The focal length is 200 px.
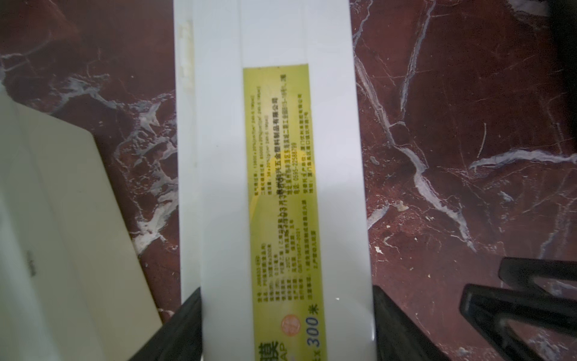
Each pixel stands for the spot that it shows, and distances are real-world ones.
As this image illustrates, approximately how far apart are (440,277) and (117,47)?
0.351 meters

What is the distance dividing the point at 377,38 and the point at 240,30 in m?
0.170

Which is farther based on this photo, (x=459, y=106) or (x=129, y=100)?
(x=459, y=106)

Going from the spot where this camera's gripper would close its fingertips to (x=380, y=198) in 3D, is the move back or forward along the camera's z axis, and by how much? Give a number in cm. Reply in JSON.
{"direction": "forward", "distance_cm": 9.2}

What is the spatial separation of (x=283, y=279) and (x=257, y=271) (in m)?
0.011

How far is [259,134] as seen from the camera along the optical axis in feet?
0.271

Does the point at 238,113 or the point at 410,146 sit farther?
the point at 410,146

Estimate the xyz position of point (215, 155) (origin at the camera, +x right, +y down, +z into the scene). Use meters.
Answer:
(-0.029, -0.009, 0.082)

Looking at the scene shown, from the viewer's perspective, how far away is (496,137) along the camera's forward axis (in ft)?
0.654

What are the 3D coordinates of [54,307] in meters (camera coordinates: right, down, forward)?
(-0.104, 0.053, 0.089)

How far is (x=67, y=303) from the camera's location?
0.096 metres

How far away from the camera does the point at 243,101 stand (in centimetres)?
8.3

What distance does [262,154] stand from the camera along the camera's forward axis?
0.270 feet

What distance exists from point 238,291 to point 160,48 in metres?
0.207

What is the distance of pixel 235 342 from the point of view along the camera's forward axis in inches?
3.06

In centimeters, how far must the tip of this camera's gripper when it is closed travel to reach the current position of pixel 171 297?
12.9

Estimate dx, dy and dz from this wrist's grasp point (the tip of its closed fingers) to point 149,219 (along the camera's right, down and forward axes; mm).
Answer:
(-118, -19, 76)

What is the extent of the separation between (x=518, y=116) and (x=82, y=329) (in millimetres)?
370

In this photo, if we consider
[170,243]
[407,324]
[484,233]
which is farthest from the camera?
[484,233]

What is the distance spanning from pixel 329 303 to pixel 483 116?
0.238 m

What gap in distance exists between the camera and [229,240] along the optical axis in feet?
0.264

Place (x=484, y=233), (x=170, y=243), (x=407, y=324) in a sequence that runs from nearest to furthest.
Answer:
(x=407, y=324), (x=170, y=243), (x=484, y=233)

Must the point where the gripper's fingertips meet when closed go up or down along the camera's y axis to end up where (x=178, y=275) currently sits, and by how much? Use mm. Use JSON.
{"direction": "down", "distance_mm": 25}

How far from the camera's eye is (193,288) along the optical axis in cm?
9.4

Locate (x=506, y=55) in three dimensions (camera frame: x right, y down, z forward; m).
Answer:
(0.224, -0.119, 0.206)

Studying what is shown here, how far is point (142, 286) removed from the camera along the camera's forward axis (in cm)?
15.8

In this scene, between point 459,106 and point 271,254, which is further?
point 459,106
